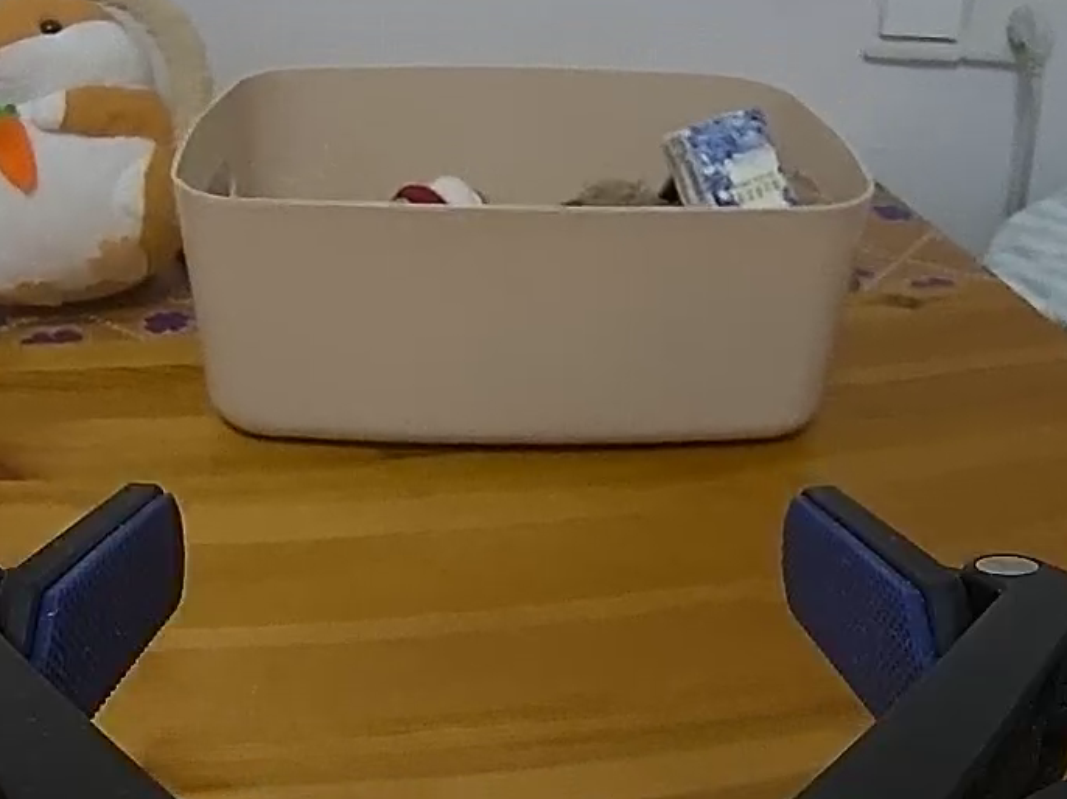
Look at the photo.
- If the carrot were moved halfway toward the blue-and-white packet seen at x=727, y=162, would it then be left of the blue-and-white packet seen at x=727, y=162 in the camera's view? Answer in JSON.
- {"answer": "yes"}
- Sweeping the gripper from the image's left edge toward its right edge, which object does it meet first, the carrot or the blue-and-white packet seen at x=727, y=162? Answer in JSON.
- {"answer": "the carrot"}
